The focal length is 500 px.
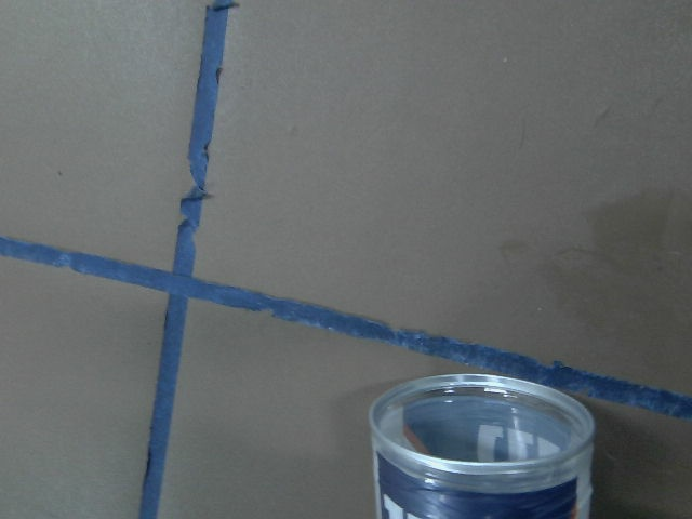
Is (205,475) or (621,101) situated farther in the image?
(205,475)

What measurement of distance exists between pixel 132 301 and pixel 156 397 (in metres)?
0.049

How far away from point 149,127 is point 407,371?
0.160m

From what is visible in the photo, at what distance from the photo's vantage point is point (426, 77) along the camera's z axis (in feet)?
0.672

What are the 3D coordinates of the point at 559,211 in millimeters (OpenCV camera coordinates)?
(86, -21, 203)

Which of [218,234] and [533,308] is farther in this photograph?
[218,234]

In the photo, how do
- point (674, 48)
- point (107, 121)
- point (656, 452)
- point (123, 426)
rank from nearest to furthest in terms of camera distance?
point (674, 48)
point (656, 452)
point (107, 121)
point (123, 426)

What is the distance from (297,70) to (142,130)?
77 mm

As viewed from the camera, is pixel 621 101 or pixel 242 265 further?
pixel 242 265

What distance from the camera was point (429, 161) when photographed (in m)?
0.209

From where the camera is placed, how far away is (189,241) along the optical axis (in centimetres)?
23.3

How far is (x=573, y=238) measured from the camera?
0.203 metres

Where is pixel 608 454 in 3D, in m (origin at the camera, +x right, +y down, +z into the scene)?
(0.111, 0.081, 0.212)

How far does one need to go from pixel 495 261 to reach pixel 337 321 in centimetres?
7.3

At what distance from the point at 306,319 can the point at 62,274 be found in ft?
0.409

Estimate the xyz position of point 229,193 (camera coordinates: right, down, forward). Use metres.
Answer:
(-0.053, -0.031, 0.226)

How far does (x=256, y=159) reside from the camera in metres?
0.222

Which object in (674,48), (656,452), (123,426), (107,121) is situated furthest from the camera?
(123,426)

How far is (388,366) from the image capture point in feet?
0.736

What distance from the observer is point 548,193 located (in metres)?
0.203

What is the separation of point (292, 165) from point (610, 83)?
0.131 m

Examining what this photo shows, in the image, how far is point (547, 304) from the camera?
20.8 centimetres

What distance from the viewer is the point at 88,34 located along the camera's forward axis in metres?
0.228
